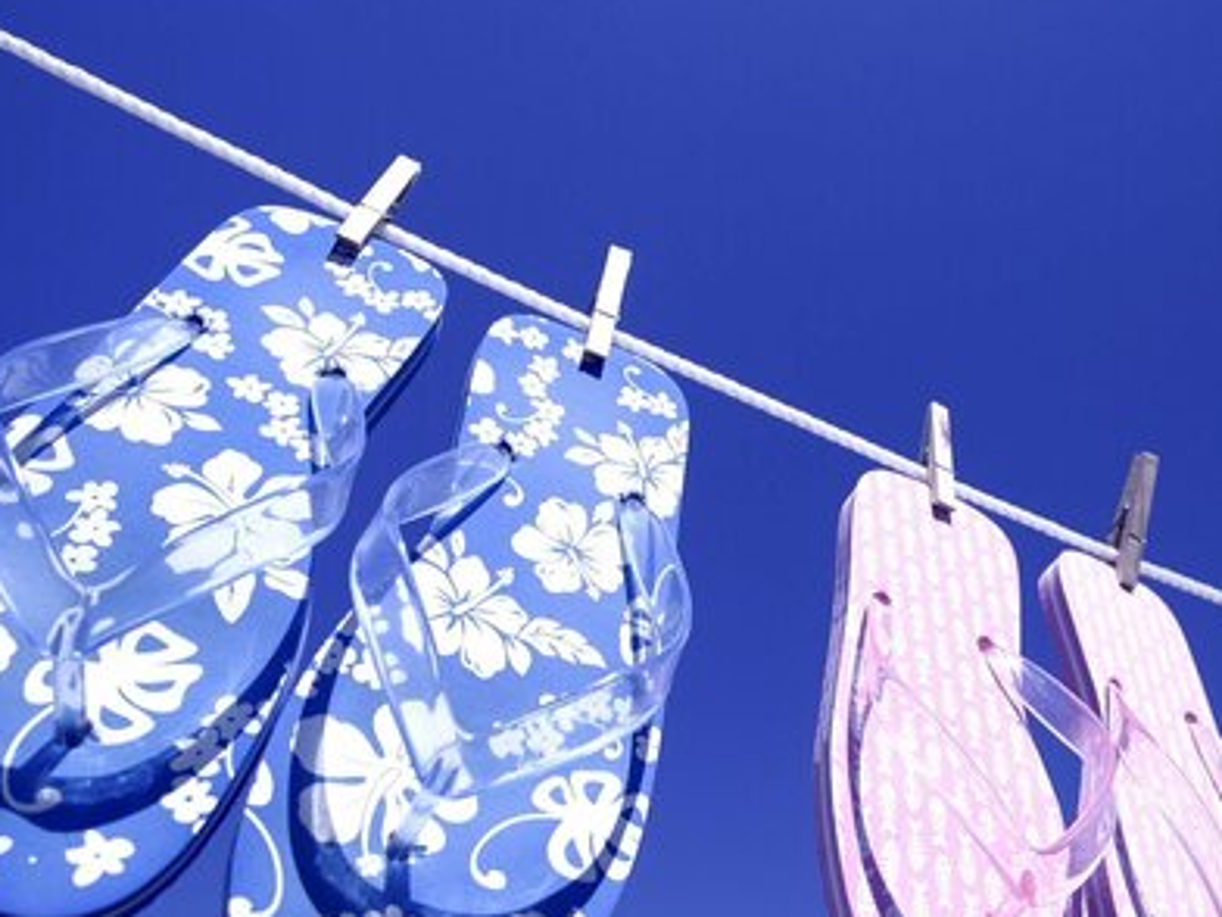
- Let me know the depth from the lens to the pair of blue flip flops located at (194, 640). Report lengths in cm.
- approx. 54.1 centimeters
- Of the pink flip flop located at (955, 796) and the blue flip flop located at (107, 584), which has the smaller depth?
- the blue flip flop
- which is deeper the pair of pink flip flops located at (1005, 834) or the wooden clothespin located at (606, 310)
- the wooden clothespin
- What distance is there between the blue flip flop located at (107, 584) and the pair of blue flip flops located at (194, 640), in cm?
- approx. 6.4 centimeters
